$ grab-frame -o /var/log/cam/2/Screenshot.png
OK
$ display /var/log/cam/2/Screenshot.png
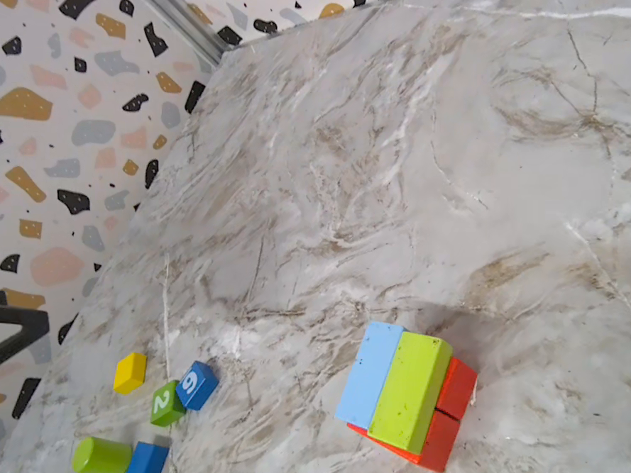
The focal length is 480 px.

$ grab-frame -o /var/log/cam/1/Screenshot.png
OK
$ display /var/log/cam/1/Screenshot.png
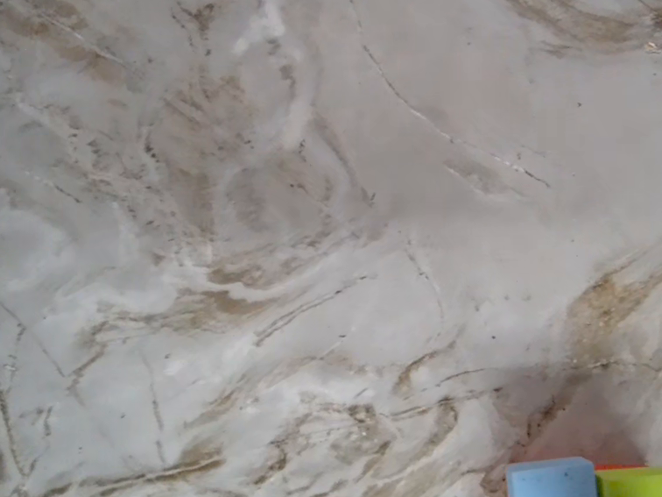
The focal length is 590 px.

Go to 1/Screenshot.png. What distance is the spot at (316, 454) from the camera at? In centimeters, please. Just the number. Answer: 24.6
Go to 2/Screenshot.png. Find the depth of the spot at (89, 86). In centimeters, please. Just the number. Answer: 81.5
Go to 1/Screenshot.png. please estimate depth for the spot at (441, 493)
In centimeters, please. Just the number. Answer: 23.7
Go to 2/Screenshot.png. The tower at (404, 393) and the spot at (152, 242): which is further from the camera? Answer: spot at (152, 242)
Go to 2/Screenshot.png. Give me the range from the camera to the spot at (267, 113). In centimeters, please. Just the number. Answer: 65.1
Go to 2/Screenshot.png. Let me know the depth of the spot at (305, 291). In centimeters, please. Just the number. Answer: 43.3
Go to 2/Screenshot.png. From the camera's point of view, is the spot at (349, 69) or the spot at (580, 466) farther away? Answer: spot at (349, 69)
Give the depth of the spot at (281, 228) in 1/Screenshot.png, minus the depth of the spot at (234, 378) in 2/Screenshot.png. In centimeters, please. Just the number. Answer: -17.7
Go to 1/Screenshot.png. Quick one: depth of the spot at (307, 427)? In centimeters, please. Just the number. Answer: 24.9
